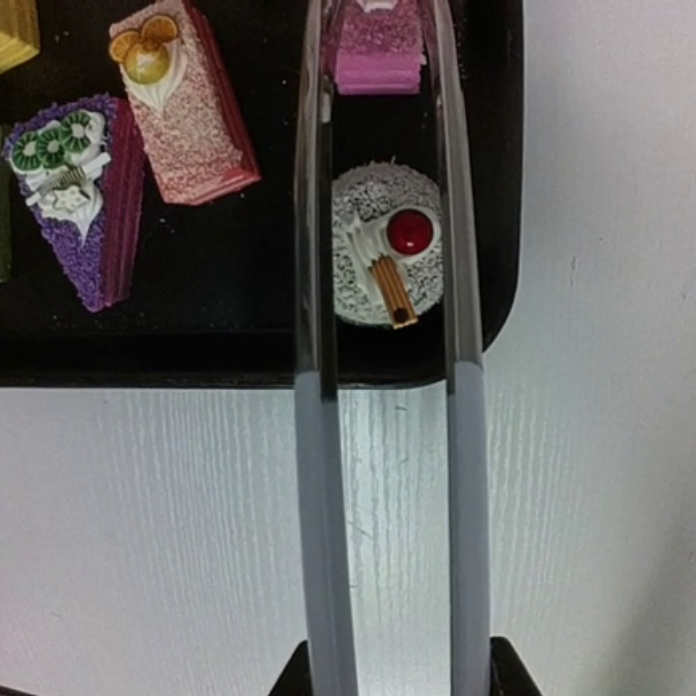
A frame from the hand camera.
### If a person nudged the black tray seen at (204, 321) into line with the gripper, toward which side of the image would they nudge it?
right

### relative to the black tray seen at (204, 321), is the round white cake seen at (372, 191) left or right in the picture?
right

### To head to the round white cake seen at (372, 191), should the black tray seen at (204, 321) move down or up in the image?
up

### If we drive the gripper forward 6 centimeters, do the fingertips go past the point where they'd be even with the round white cake seen at (372, 191)?
nope

